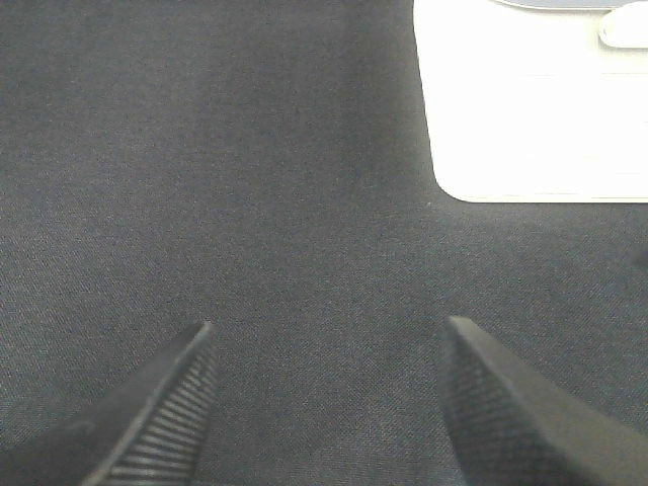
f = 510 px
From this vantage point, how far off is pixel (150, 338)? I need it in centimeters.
36.1 cm
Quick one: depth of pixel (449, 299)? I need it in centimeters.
37.4 cm
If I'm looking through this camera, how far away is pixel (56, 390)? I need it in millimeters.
339 mm
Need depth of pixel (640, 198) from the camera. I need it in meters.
0.410 m
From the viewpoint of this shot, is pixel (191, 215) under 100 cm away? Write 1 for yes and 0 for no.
1
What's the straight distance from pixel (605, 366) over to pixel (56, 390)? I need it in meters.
0.367 m
